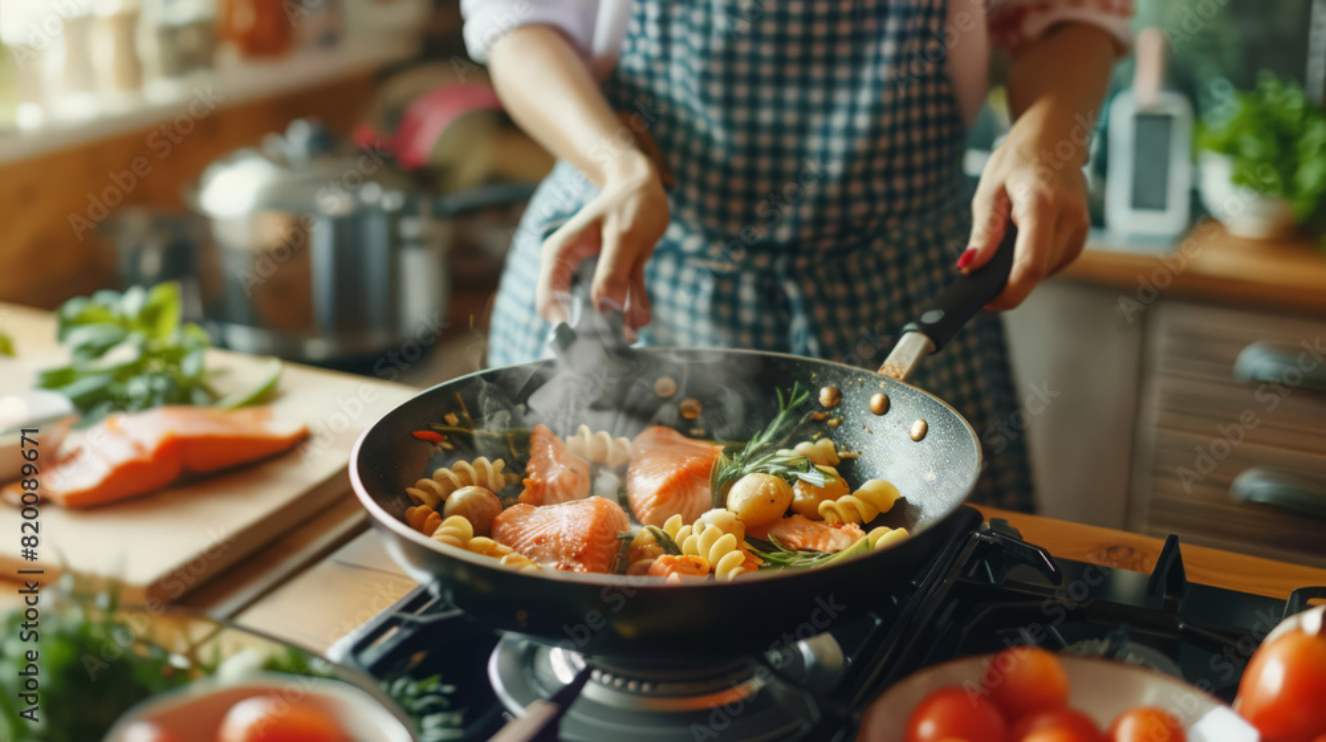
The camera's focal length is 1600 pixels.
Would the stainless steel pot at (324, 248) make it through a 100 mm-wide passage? no
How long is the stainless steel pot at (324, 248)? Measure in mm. around 311 mm
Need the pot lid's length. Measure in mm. around 192 mm
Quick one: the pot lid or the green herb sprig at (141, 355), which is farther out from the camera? the pot lid
